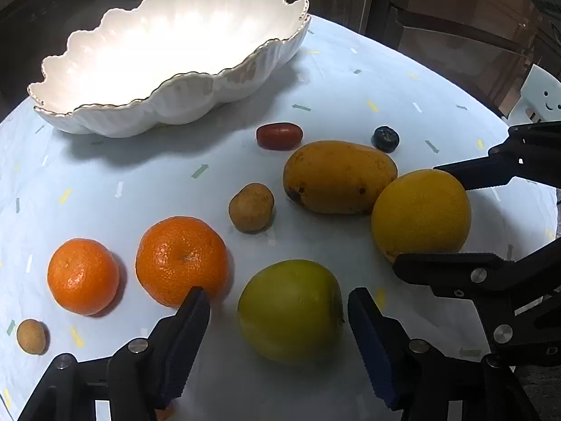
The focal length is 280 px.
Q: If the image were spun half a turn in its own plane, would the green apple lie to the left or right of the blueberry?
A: right
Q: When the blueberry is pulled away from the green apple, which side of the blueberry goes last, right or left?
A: left
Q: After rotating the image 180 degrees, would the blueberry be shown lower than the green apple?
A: yes
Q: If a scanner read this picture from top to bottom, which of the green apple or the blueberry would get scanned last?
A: the green apple
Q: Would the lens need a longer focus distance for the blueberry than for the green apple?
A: yes
